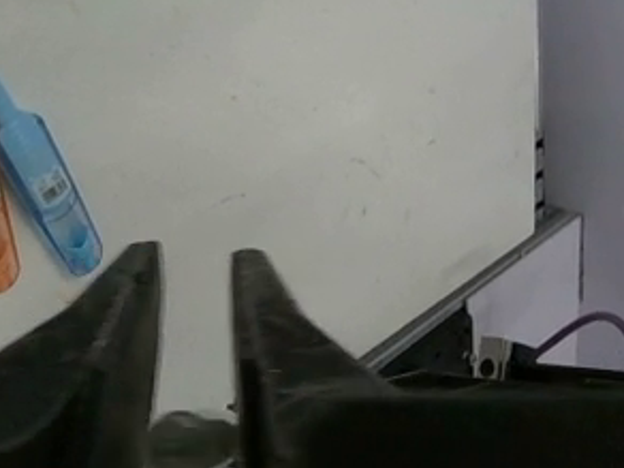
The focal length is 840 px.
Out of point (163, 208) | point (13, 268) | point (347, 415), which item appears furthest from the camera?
point (163, 208)

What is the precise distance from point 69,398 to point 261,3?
15.65 inches

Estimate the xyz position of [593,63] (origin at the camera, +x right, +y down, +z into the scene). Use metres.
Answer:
(0.238, -0.147, 0.731)

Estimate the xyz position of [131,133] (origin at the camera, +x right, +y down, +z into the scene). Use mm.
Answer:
(-89, -50, 405)

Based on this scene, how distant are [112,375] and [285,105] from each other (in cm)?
40.4

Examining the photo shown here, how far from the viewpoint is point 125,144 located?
1.326ft

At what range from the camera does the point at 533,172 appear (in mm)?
732

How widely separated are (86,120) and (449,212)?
33.6 cm

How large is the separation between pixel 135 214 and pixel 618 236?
0.517 metres

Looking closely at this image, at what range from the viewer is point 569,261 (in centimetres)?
81.5

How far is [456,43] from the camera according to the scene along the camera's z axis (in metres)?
0.603

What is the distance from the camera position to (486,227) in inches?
27.31

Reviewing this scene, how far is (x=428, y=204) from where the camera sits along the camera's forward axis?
2.040 ft

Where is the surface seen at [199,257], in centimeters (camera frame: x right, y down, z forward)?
(-6.2, 1.2, 46.0)

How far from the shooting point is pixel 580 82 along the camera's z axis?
74.5cm

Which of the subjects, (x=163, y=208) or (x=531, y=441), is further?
(x=163, y=208)

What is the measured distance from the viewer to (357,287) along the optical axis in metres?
0.578

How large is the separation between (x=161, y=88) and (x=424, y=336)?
31.2 centimetres

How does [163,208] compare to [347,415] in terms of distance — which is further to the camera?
[163,208]

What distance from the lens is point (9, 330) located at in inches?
14.93

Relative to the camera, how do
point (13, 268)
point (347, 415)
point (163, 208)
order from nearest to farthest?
point (347, 415)
point (13, 268)
point (163, 208)

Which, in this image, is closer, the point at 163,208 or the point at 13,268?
the point at 13,268

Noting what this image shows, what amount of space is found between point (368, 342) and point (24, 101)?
0.325 m
